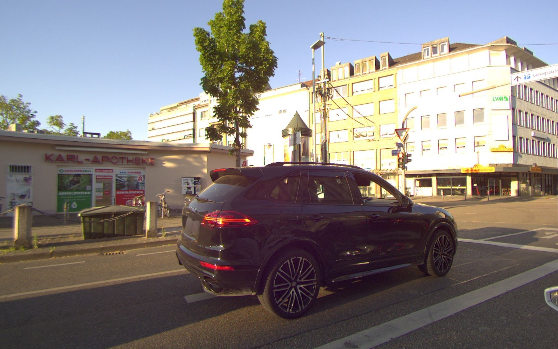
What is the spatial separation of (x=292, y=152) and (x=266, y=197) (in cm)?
929

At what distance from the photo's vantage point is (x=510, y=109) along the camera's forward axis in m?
33.1

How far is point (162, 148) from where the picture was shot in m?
17.8

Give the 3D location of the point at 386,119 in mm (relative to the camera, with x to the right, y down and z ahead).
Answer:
(14048, -7276, 38338)

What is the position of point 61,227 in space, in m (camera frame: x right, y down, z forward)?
(-7.36, 1.64, 9.59)

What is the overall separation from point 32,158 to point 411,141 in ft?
121

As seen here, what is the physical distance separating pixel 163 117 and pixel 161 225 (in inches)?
2499

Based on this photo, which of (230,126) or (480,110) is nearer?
(230,126)

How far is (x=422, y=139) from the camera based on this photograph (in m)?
35.9

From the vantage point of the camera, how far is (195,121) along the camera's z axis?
195 feet

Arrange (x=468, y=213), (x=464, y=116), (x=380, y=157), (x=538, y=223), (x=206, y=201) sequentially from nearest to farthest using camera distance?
1. (x=206, y=201)
2. (x=538, y=223)
3. (x=468, y=213)
4. (x=464, y=116)
5. (x=380, y=157)

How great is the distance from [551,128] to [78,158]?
54.3 meters

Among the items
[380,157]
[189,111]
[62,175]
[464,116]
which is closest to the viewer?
[62,175]

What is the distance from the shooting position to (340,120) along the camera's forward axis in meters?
42.0

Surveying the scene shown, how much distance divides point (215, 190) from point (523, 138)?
43890 millimetres

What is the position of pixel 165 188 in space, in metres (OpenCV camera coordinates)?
(-7.17, 0.69, 17.80)

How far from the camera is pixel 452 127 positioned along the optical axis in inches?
1337

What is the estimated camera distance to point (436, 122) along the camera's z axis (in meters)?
35.1

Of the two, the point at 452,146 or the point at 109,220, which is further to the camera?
the point at 452,146

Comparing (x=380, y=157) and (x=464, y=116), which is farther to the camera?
(x=380, y=157)

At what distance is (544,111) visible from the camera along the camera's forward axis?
38.4 metres

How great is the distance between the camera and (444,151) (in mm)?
34381

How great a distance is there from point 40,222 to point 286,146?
11.0 m
